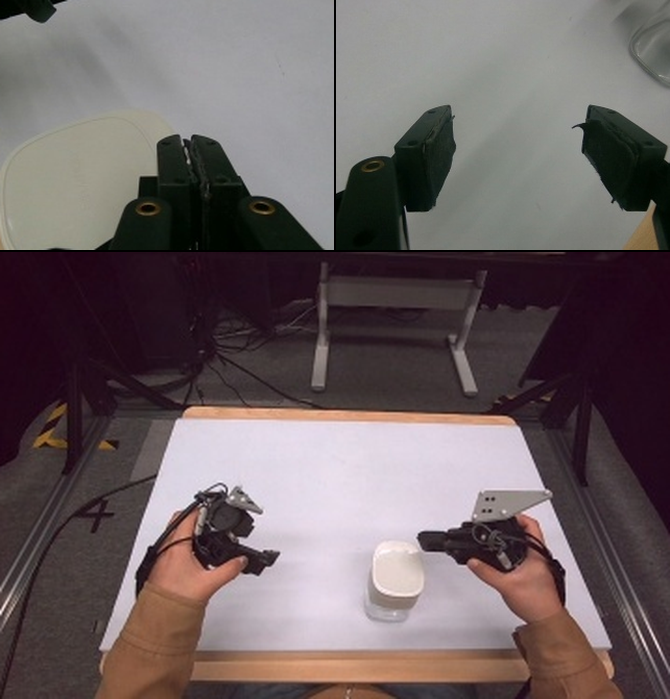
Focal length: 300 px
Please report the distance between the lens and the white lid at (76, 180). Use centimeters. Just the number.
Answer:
26.5
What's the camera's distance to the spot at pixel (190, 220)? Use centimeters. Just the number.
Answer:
7.7
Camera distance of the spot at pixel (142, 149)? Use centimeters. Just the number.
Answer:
28.6
